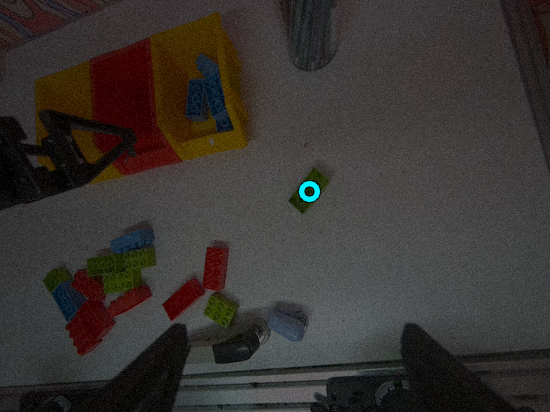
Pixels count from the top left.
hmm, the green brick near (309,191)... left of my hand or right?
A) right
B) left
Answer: A
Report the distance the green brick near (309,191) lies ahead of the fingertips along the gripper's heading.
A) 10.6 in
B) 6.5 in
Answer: A
